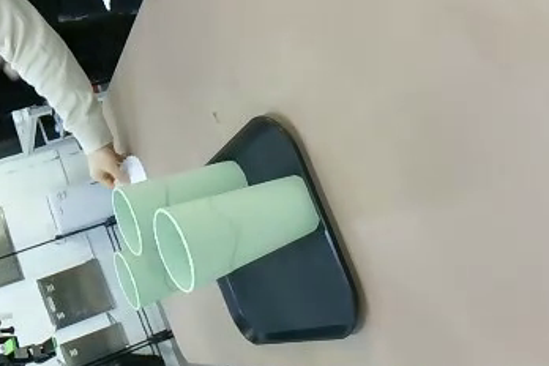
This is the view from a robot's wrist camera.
In terms of width, is the pale green cup at (209, 237) larger than 9.8 centimetres? Answer yes or no.
=> no
If someone slid the pale green cup at (209, 237) over to the black tray at (297, 294), would it travel up or down in the frame?
=> down
Relative to the black tray at (297, 294), tell me if the pale green cup at (209, 237) is right or left in the image.
=> left
